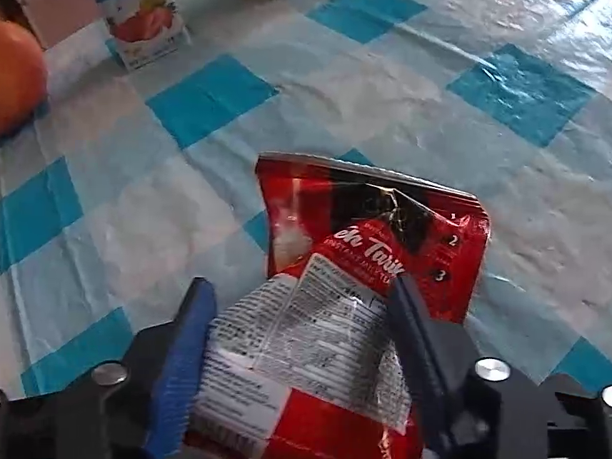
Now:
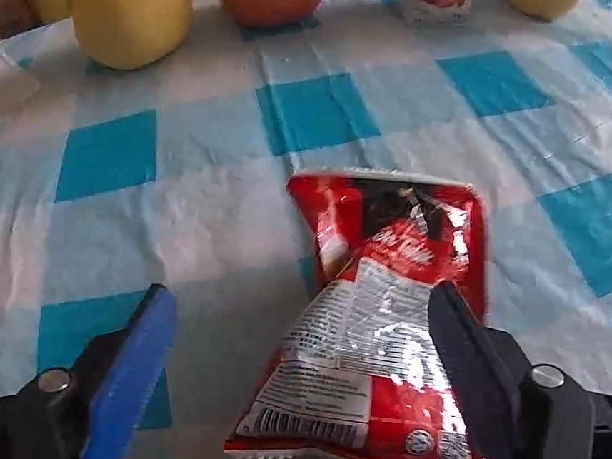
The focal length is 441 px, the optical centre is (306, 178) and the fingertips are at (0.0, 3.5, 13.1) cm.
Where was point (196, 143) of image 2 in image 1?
out of view
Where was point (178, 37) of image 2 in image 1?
out of view
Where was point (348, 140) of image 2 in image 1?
[55, 234]
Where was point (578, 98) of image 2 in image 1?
[314, 70]
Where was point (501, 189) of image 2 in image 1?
[200, 233]
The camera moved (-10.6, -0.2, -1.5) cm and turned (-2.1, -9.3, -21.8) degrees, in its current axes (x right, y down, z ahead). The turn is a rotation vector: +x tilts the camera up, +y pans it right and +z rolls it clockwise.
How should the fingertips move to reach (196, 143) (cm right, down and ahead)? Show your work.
Same point in image 1: out of view, so can't triangulate
Estimated depth ≈ 21.2 cm
Right of the camera = (x − centre x) × depth / focal length = (196 − 306) × 21.2 / 441 = -5.3 cm
Down from the camera = (y − centre y) × depth / focal length = (143 − 178) × 21.2 / 441 = -1.7 cm
From the fingertips = (right, down, depth) − fingertips = (-5.3, -1.7, 21.2) − (0.0, 3.5, 13.1) = (-5.3, -5.2, 8.1) cm
Is that point where the fingertips would close? no
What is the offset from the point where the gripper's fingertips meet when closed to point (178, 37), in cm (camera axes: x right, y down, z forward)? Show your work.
Same point in image 1: out of view, so can't triangulate
Estimated depth ≈ 26.1 cm
Right of the camera ≈ -8.1 cm
Down from the camera ≈ -8.9 cm
From the fingertips = (right, down, depth) − fingertips = (-8.1, -8.9, 26.1) − (0.0, 3.5, 13.1) = (-8.1, -12.4, 13.0) cm
Is that point where the fingertips would close? no
